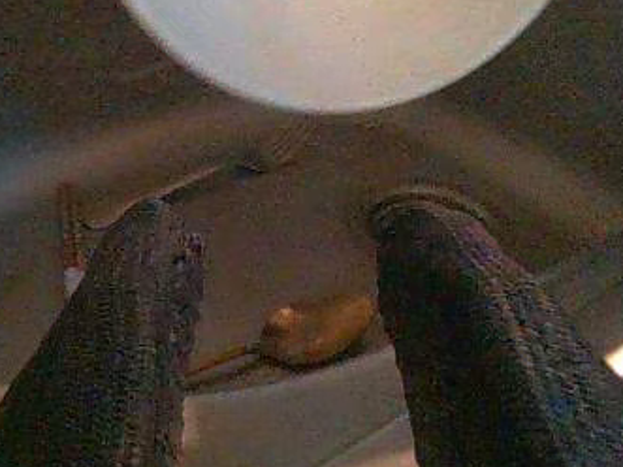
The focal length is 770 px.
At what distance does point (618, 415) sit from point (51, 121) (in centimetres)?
45.8

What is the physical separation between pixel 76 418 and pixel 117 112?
466mm

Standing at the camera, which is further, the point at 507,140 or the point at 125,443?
the point at 507,140

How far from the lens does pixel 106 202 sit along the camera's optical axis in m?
0.484

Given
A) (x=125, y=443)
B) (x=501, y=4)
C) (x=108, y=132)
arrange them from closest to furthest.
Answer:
(x=125, y=443) → (x=501, y=4) → (x=108, y=132)

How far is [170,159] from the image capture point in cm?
52.1

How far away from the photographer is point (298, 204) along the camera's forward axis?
0.523 m

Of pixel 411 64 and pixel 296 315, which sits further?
pixel 296 315

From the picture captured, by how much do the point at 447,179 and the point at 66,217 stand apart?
26.7 cm

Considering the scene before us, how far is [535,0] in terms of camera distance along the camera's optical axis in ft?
0.840

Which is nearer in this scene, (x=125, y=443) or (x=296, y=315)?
(x=125, y=443)

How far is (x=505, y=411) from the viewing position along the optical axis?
7.0 centimetres

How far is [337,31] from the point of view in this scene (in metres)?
0.260

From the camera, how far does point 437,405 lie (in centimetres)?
8.3

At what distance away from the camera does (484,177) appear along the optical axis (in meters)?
0.553

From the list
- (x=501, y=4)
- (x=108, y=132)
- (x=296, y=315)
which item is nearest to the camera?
(x=501, y=4)

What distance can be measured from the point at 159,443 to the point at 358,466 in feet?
0.286

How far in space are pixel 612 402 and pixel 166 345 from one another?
0.041 meters

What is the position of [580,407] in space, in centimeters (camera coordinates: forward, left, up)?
(6.8, -2.2, -1.5)

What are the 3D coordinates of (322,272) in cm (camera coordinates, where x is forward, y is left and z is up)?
(47.7, -0.5, -2.4)

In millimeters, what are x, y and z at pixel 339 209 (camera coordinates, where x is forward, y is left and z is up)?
(526, -18, 16)

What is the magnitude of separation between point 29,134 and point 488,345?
0.446 meters

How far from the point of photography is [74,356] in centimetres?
7.0
